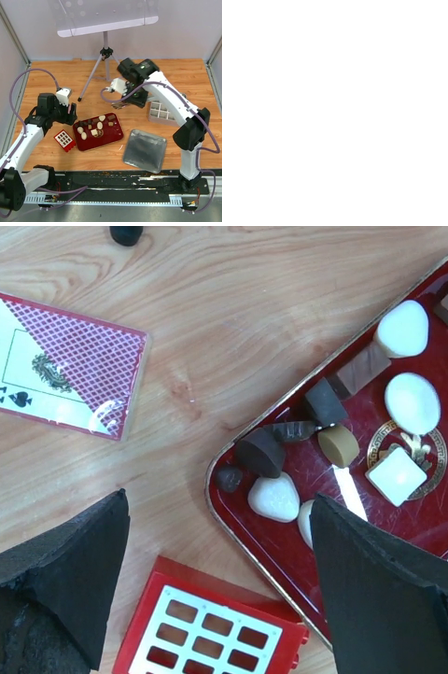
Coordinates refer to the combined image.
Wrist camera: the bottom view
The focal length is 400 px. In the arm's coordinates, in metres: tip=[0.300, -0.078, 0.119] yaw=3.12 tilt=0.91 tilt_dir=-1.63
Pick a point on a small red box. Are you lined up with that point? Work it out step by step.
Small red box: pixel (207, 636)
Going straight down, the gripper lands at: (211, 484)
Gap right in the image: about -0.001 m
Gap up in the image: about -0.085 m
Image right, in the arm's axes = (cos(yaw), sin(yaw)) = (cos(3.12), sin(3.12)) = (-1.000, 0.022)
Image up, in the arm's axes = (-sin(yaw), cos(yaw)) = (-0.022, -1.000)
Move = gap right * image right + gap up * image up = -0.001 * (-1.000, 0.022) + (-0.085) * (-0.022, -1.000) = (0.003, 0.085) m
Goal = tip + move = (0.300, -0.078) + (0.003, 0.085) = (0.303, 0.007) m
Distance to move = sqrt(0.003^2 + 0.085^2) = 0.085 m
Lined up (within 0.02 m)? 0.085 >= 0.02, so no
